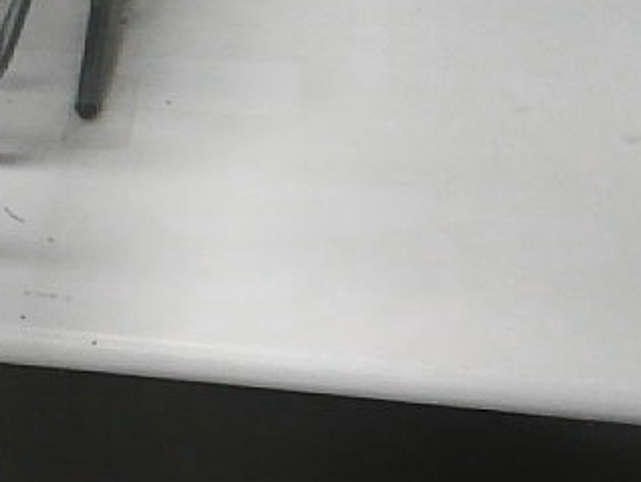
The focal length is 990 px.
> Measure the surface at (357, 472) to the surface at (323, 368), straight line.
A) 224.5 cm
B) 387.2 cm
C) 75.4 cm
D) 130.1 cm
C
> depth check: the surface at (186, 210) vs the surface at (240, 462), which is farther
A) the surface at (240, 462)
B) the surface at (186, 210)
A
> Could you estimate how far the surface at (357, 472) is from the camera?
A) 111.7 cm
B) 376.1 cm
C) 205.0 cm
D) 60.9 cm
A
